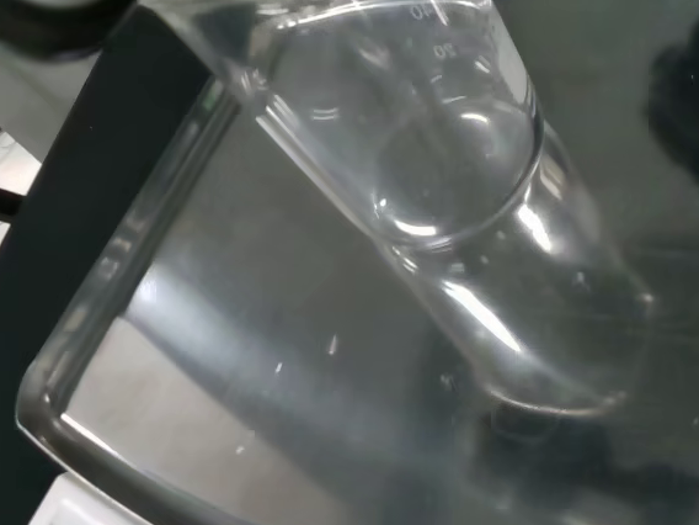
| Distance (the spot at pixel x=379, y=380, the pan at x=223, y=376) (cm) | 4.4 |
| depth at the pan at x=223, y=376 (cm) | 17.9 |
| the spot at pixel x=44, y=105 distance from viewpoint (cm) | 127.4 |
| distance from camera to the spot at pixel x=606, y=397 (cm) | 13.0 |
